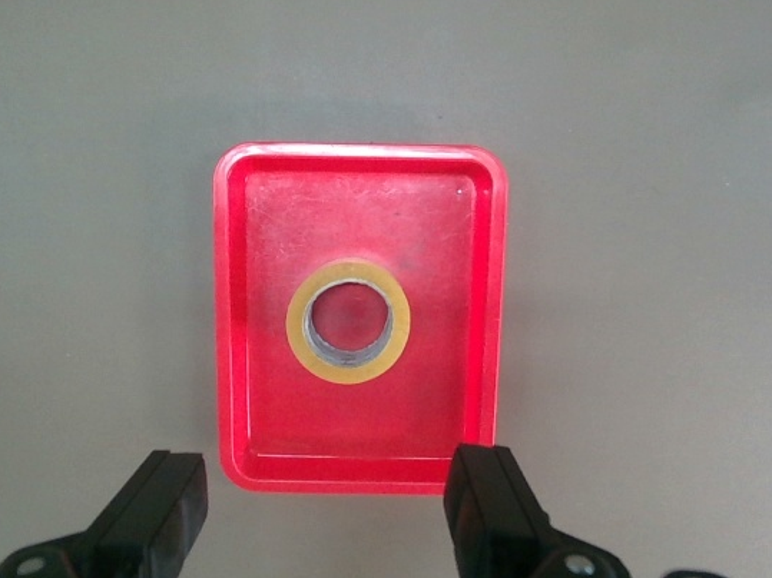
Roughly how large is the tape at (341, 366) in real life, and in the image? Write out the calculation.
True span: about 11.2 cm
Edge pixels: (306, 365), (393, 278)
Span in the image = sqrt((393 - 306)^2 + (365 - 278)^2) = 123 px
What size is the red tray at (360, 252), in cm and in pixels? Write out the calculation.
True span: about 33.1 cm
Edge pixels: (355, 491), (360, 146)
Span in the image = sqrt((360 - 355)^2 + (491 - 146)^2) = 345 px
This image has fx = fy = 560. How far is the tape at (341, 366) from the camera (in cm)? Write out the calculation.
Distance from the camera = focal length * true span / span in the image = 560 * 11.2 / 123 = 51.0 cm
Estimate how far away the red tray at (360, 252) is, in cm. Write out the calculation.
Distance from the camera = focal length * true span / span in the image = 560 * 33.1 / 345 = 53.7 cm
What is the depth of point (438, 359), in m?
0.55
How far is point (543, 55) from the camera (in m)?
0.51
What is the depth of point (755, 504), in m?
0.57
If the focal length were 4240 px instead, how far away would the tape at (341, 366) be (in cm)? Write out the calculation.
Distance from the camera = focal length * true span / span in the image = 4240 * 11.2 / 123 = 386.1 cm
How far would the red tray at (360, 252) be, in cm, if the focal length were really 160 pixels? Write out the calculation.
Distance from the camera = focal length * true span / span in the image = 160 * 33.1 / 345 = 15.4 cm
